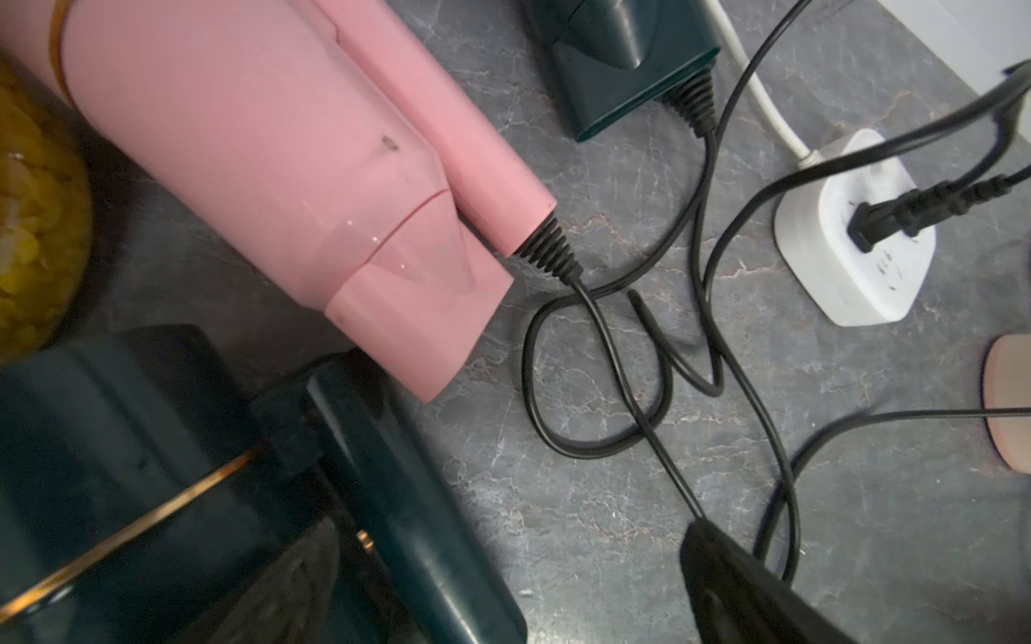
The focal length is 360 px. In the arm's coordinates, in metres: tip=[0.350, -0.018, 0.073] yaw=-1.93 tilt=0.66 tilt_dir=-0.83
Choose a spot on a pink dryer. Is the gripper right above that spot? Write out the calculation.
Pink dryer: at (278, 166)
Spot straight below the gripper: (460, 466)
Error right in the image ≈ -0.060 m
Error up in the image ≈ 0.088 m
Image right, in the arm's axes = (cos(yaw), sin(yaw)) = (cos(-1.93), sin(-1.93)) = (-0.352, -0.936)
Image up, in the arm's axes = (-sin(yaw), cos(yaw)) = (0.936, -0.352)
Move = error right × image right + error up × image up = -0.060 × (-0.352, -0.936) + 0.088 × (0.936, -0.352) = (0.103, 0.025) m
New position = tip + move = (0.350, -0.018) + (0.103, 0.025) = (0.453, 0.007) m
Distance to move = √(0.103² + 0.025²) = 0.106 m
Lined up (within 0.02 m)? 0.106 ≥ 0.02, so no
